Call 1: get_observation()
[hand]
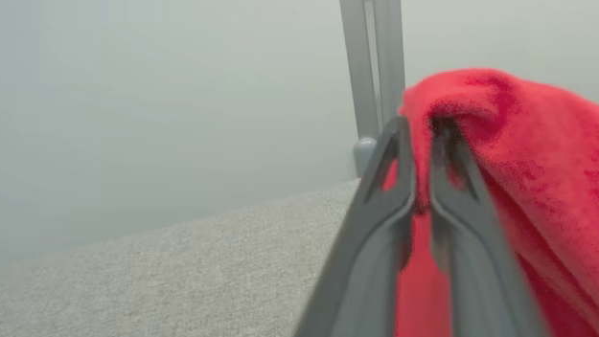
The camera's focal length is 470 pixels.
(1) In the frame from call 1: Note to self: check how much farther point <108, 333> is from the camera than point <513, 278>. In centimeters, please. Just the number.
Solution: 24.6
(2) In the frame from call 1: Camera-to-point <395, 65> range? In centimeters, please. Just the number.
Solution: 63.6
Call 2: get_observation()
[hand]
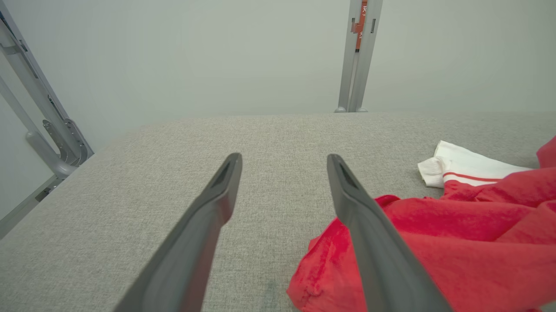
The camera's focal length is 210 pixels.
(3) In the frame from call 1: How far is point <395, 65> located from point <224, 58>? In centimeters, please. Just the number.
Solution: 22.8
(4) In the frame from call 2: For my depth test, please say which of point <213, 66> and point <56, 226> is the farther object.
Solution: point <213, 66>
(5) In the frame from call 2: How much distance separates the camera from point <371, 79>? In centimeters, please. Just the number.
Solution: 64.6
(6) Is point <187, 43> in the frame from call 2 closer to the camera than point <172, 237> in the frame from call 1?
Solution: no
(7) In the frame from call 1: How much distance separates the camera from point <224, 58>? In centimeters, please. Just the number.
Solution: 61.6
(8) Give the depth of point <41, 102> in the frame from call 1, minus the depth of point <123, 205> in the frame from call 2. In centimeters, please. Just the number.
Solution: 38.8
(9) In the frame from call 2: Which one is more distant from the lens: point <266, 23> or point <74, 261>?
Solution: point <266, 23>
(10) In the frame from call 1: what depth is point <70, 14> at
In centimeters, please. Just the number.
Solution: 57.2
